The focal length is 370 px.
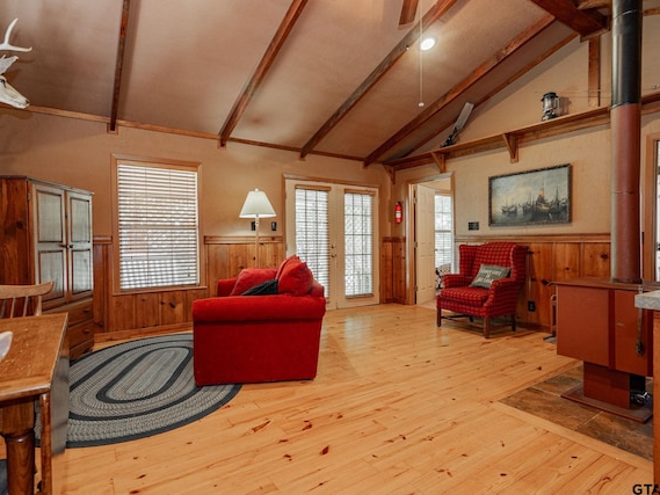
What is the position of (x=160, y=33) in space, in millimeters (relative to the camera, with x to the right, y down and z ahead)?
(-1539, -1946, 3294)

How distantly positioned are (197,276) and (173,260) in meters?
0.38

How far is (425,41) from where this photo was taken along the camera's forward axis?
153 inches

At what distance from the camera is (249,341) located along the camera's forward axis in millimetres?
2806

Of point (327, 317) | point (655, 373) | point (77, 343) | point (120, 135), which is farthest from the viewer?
point (327, 317)

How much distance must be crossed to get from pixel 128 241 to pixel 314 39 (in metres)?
3.12

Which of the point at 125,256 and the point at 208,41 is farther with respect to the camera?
the point at 125,256

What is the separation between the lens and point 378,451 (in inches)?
77.9

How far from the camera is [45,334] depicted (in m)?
1.39

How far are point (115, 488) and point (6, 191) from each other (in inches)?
99.5

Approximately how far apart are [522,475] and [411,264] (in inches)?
184

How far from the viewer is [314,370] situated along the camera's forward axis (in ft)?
9.66

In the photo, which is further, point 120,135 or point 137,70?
point 120,135

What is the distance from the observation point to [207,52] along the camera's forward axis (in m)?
3.60

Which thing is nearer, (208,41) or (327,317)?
(208,41)

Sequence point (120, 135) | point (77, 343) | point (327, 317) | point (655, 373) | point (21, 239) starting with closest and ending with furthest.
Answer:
point (655, 373) → point (21, 239) → point (77, 343) → point (120, 135) → point (327, 317)

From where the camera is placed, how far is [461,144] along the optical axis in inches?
204

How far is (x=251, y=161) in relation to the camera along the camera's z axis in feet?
17.3

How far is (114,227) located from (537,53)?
218 inches

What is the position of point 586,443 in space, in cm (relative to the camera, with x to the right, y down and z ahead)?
(142, 109, 209)

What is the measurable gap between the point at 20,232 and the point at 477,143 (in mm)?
5208

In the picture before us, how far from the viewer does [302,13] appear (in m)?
3.42

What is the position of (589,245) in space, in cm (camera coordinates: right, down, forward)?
(289, -3, 420)
